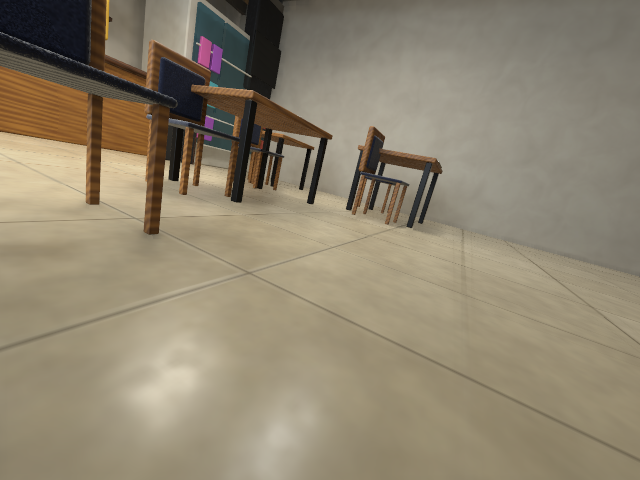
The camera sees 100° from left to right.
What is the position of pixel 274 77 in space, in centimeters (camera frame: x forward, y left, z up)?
(564.2, 96.4, 344.3)

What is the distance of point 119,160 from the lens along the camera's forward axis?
8.982 feet

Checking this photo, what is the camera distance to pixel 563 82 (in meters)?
3.635

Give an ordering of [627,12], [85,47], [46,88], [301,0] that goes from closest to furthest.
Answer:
[85,47]
[46,88]
[627,12]
[301,0]

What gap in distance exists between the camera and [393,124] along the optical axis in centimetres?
472.0

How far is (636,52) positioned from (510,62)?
4.300ft

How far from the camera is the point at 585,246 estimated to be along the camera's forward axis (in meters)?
3.706

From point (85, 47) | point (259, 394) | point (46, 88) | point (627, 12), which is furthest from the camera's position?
point (627, 12)

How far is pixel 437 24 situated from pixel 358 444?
5681 mm

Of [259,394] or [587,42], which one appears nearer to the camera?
[259,394]

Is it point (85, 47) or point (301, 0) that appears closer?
point (85, 47)

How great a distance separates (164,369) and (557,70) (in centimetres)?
539.2

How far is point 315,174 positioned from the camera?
9.147 feet

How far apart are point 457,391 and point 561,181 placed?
465.8cm

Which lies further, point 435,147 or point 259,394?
point 435,147

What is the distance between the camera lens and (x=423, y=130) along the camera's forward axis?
450.5 cm

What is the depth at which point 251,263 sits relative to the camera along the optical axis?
2.864 feet

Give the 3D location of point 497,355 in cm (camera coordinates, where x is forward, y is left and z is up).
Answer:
(66.2, -44.1, -28.7)

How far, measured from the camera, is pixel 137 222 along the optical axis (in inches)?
39.62

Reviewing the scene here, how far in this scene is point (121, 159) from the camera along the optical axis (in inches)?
112.73

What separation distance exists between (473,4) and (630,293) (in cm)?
441.8

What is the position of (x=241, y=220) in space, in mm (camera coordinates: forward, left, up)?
(1422, 419, 104)

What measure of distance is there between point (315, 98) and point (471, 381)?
577.0 centimetres
